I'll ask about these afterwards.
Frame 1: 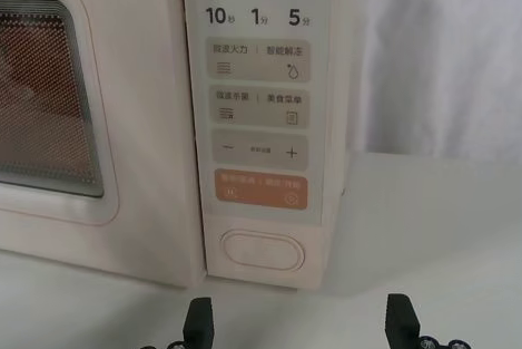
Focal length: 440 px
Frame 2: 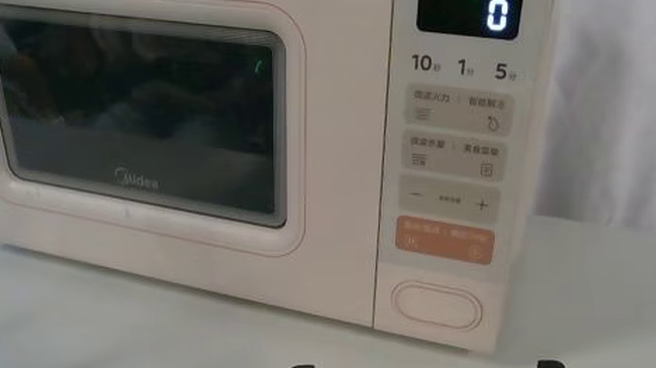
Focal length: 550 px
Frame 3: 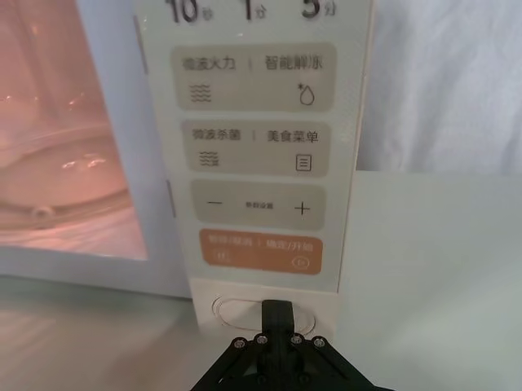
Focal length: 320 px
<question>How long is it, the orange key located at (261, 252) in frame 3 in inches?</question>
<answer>around 2.3 in</answer>
